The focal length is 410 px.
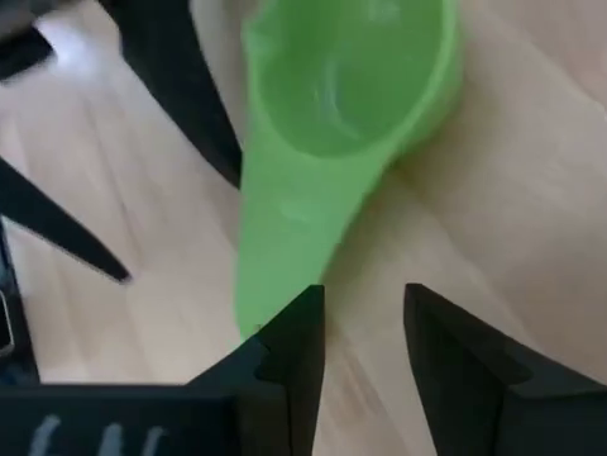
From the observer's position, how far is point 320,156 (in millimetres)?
117

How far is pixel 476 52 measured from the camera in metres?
0.113

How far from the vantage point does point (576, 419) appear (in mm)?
42

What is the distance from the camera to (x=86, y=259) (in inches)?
4.78

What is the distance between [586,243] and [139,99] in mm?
196

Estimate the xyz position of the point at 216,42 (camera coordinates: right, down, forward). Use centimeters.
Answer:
(-3.6, -7.8, 17.5)

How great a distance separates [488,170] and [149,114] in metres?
0.157

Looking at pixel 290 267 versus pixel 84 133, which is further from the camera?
pixel 84 133

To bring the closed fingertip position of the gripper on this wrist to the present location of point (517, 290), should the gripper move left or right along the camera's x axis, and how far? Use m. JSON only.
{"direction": "right", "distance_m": 0.039}

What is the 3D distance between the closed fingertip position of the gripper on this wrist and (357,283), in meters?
0.021

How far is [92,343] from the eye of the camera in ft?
0.695

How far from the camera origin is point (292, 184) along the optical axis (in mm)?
124

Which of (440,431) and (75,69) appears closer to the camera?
(440,431)

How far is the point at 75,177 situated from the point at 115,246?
5.8cm

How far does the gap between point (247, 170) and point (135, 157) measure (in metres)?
0.094

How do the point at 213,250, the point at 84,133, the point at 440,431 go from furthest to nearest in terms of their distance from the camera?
the point at 84,133 > the point at 213,250 > the point at 440,431

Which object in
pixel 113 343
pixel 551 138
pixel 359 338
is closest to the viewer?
pixel 551 138

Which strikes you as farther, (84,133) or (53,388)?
(84,133)

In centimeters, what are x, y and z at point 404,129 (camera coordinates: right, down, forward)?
(2.4, -2.3, 9.7)

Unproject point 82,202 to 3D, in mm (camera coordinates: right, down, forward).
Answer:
(-120, -14, 227)

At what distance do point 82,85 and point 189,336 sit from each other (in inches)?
6.36

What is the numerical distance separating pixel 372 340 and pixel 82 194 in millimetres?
183

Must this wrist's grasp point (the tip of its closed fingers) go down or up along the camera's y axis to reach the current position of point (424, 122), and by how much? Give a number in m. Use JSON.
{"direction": "up", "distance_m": 0.046}

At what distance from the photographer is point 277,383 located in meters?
0.058

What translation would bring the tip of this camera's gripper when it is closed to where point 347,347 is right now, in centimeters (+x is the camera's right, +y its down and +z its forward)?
(-0.2, 1.9, 2.1)

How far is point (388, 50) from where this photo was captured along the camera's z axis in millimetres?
123

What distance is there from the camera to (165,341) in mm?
179
